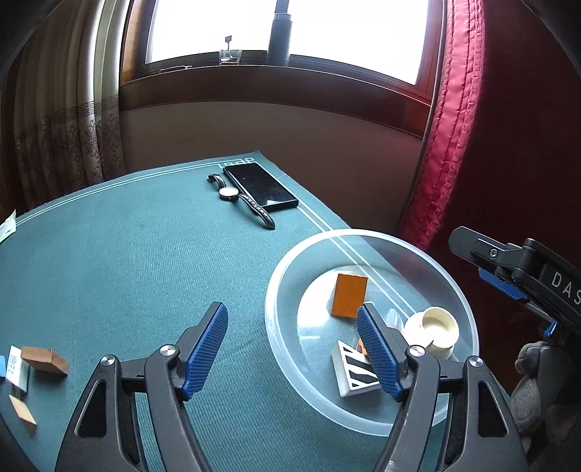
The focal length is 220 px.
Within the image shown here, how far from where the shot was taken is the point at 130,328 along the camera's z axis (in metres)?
0.157

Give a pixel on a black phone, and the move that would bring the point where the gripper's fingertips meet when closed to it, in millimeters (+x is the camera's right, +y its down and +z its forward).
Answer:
(260, 185), offset (-51, -138, 236)

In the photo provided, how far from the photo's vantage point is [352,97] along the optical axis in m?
0.498

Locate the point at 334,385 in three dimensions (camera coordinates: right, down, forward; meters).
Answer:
(0.036, 0.114, 0.154)

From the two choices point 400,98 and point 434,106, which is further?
point 400,98

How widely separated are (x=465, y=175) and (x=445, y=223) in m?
0.116

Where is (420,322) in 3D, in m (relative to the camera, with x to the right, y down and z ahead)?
(0.127, 0.074, 0.183)

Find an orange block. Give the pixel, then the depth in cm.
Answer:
(349, 295), 20.2 cm

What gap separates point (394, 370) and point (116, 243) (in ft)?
1.031

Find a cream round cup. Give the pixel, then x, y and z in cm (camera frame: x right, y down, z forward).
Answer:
(434,326), at (15.4, 8.7, 19.3)

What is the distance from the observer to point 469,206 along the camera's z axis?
36.2cm

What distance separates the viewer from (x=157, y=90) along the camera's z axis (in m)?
0.492

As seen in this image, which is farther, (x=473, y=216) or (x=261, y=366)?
(x=473, y=216)

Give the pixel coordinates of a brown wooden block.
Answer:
(44, 359)

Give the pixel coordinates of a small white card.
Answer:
(18,367)

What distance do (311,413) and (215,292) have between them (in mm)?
142

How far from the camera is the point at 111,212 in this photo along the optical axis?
269 mm

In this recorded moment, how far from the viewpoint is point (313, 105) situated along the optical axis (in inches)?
20.72

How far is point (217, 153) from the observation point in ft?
2.079

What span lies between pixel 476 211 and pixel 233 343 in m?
0.516

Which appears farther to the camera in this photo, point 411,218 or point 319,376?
point 411,218

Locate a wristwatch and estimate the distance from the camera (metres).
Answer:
[228,193], 0.336 metres

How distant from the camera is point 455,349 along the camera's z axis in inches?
7.00
